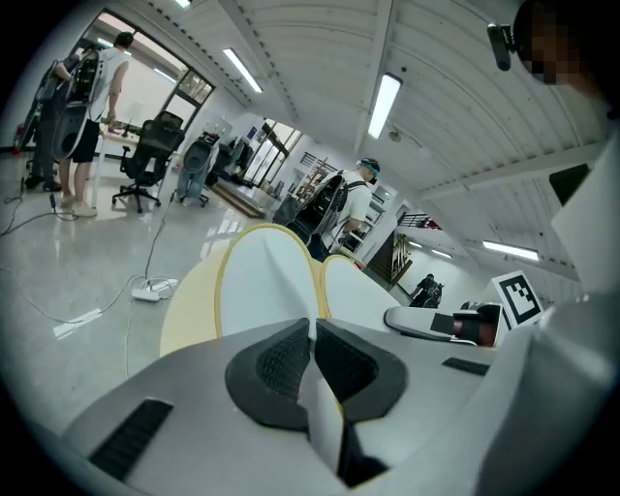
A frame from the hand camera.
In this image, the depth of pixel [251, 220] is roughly 3.30 meters.
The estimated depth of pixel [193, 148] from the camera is 1.47 meters.
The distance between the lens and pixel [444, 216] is 3.08 meters.
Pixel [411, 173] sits 2.77 meters from the camera.
